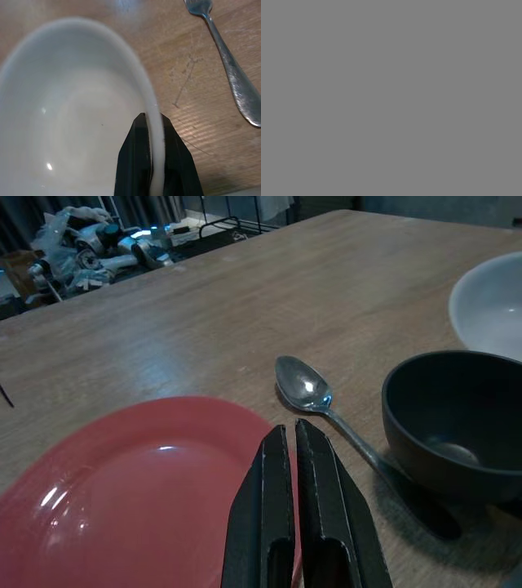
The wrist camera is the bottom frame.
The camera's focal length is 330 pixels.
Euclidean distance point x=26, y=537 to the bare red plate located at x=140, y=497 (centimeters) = 6.7
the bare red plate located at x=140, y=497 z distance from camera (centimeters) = 21.9
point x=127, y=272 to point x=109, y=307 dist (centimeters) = 100.4
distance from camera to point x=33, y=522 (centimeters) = 21.1
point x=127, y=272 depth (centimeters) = 136.3
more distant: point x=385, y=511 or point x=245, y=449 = point x=245, y=449
